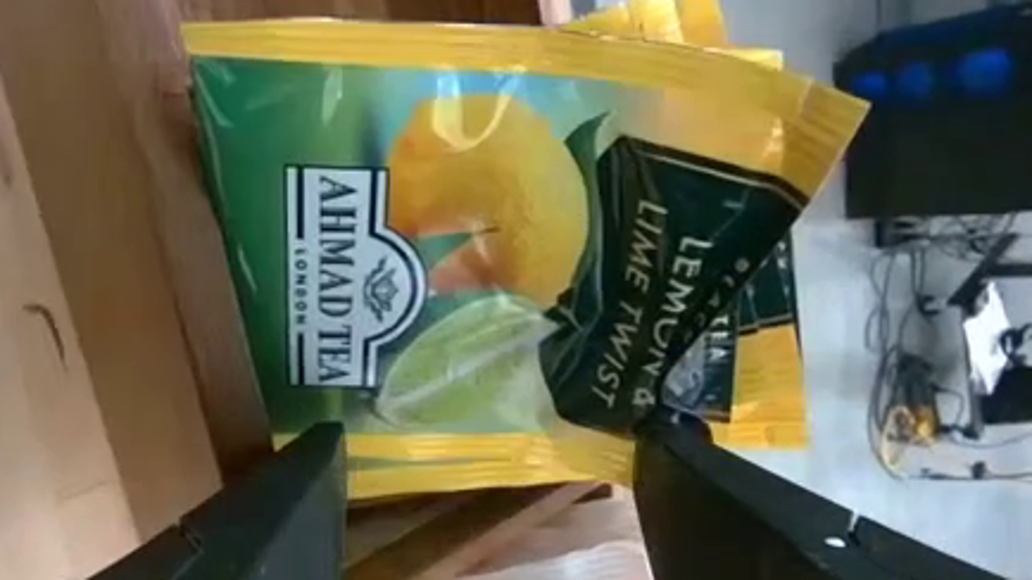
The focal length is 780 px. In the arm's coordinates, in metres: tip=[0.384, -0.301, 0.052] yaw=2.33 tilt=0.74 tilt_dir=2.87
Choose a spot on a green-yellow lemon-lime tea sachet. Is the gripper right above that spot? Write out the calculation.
Green-yellow lemon-lime tea sachet: at (512, 193)
Where the gripper would land: (481, 463)
Offset right in the image ~ -0.002 m
Offset up in the image ~ 0.038 m
Image right, in the arm's axes = (cos(yaw), sin(yaw)) = (cos(2.33), sin(2.33)) = (-0.688, 0.725)
Image up, in the arm's axes = (-sin(yaw), cos(yaw)) = (-0.725, -0.688)
Move = offset right * image right + offset up * image up = -0.002 * (-0.688, 0.725) + 0.038 * (-0.725, -0.688) = (-0.026, -0.028) m
Goal = tip + move = (0.384, -0.301) + (-0.026, -0.028) = (0.358, -0.329) m
Distance to move = sqrt((-0.026)**2 + (-0.028)**2) = 0.038 m
Lined up (within 0.02 m)? 0.038 >= 0.02, so no
